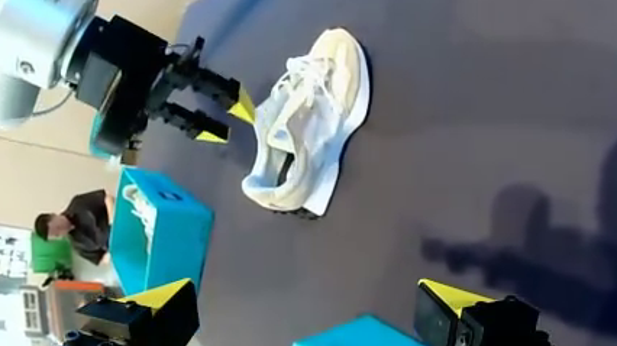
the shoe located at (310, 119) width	5.1 inches
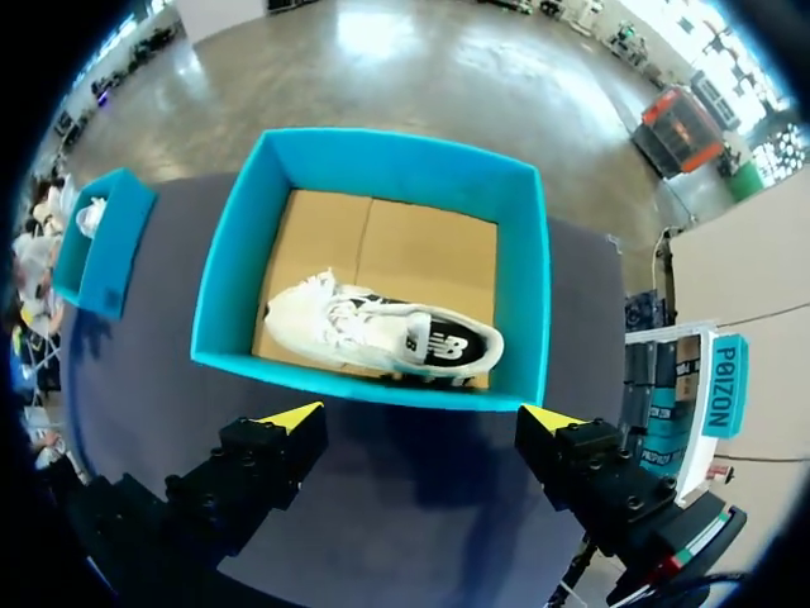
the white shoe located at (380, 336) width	3.2 inches
